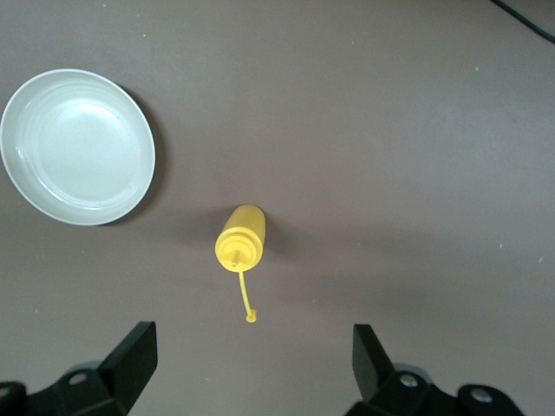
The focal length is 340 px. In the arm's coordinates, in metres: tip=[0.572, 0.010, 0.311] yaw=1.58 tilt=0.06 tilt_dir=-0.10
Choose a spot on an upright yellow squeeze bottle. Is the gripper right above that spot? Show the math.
Upright yellow squeeze bottle: at (240, 238)
Where the gripper would land: (271, 213)
Error right in the image ≈ -0.027 m
Error up in the image ≈ 0.000 m
Image right, in the arm's axes = (cos(yaw), sin(yaw)) = (cos(1.58), sin(1.58)) = (-0.009, 1.000)
Image up, in the arm's axes = (-sin(yaw), cos(yaw)) = (-1.000, -0.009)
Move = error right × image right + error up × image up = -0.027 × (-0.009, 1.000) + 0.000 × (-1.000, -0.009) = (0.000, -0.027) m
Target = tip + move = (0.572, 0.010) + (0.000, -0.027) = (0.572, -0.017) m
Length of the move = √(0.000² + (-0.027)²) = 0.027 m
Lined up (within 0.02 m)? 0.027 ≥ 0.02, so no
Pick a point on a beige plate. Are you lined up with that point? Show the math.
Beige plate: at (76, 146)
Where the gripper would land: (271, 213)
Error right in the image ≈ -0.259 m
Error up in the image ≈ 0.097 m
Image right, in the arm's axes = (cos(yaw), sin(yaw)) = (cos(1.58), sin(1.58)) = (-0.009, 1.000)
Image up, in the arm's axes = (-sin(yaw), cos(yaw)) = (-1.000, -0.009)
Move = error right × image right + error up × image up = -0.259 × (-0.009, 1.000) + 0.097 × (-1.000, -0.009) = (-0.095, -0.260) m
Target = tip + move = (0.572, 0.010) + (-0.095, -0.260) = (0.477, -0.250) m
Length of the move = √((-0.095)² + (-0.260)²) = 0.277 m
Lined up (within 0.02 m)? 0.277 ≥ 0.02, so no
